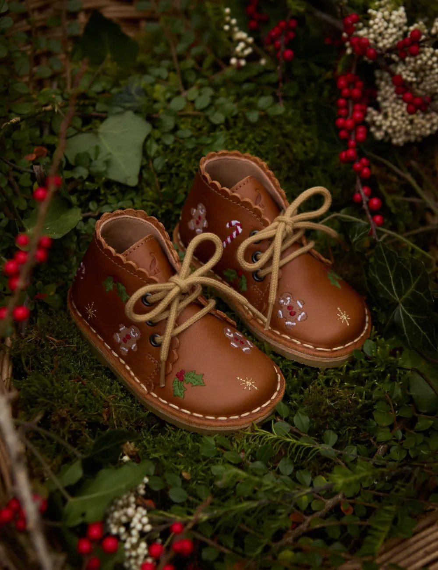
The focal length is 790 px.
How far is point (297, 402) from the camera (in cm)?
45.7
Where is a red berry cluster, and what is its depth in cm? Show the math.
Position in the image: (355, 134)
Opposite edges: (344, 75), (376, 224)
Size in pixels = sqrt((376 - 344)^2 + (224 - 75)^2) = 152 px
Physical size: about 9.9 cm
Distance = focal length * physical size / size in pixels = 790 * 9.9 / 152 = 51.5 cm
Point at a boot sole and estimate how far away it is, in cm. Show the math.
Position in the image: (154, 399)
Opposite edges: (70, 314), (260, 422)
Size in pixels = sqrt((260 - 70)^2 + (422 - 314)^2) = 219 px
Physical size: about 12.1 cm
Distance = focal length * physical size / size in pixels = 790 * 12.1 / 219 = 43.6 cm
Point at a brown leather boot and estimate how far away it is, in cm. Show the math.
Position in the image: (169, 329)
Opposite edges: (94, 237), (248, 425)
Size in pixels = sqrt((248 - 94)^2 + (425 - 237)^2) = 243 px
Physical size: about 13.4 cm
Distance = focal length * physical size / size in pixels = 790 * 13.4 / 243 = 43.6 cm
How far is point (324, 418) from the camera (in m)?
0.449
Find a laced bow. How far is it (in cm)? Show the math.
Position in the image: (180, 297)
Opposite edges: (155, 341), (221, 242)
Size in pixels = sqrt((221 - 155)^2 + (341 - 242)^2) = 119 px
Physical size: about 6.4 cm
Distance = focal length * physical size / size in pixels = 790 * 6.4 / 119 = 42.5 cm
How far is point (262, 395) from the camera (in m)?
0.437
